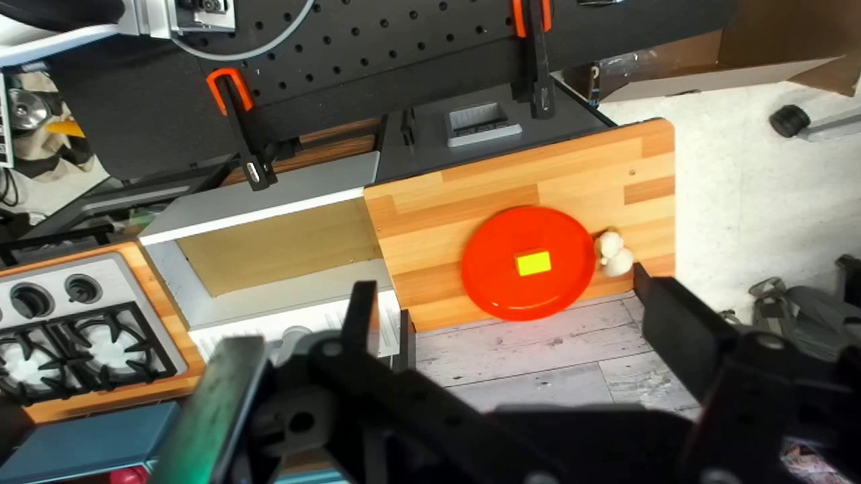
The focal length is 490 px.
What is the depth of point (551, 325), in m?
0.724
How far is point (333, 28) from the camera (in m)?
0.470
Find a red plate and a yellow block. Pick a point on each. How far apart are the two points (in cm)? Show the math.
Red plate: pixel (530, 230), depth ≈ 67.0 cm
Yellow block: pixel (533, 264), depth ≈ 68.9 cm
Difference in the image plane ≈ 4.7 cm
Depth difference = 68.9 - 67.0 = 1.9 cm
Distance = sqrt(difference in the image plane^2 + depth difference^2) = sqrt(4.7^2 + 1.9^2) = 5.1 cm
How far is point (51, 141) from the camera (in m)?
1.142
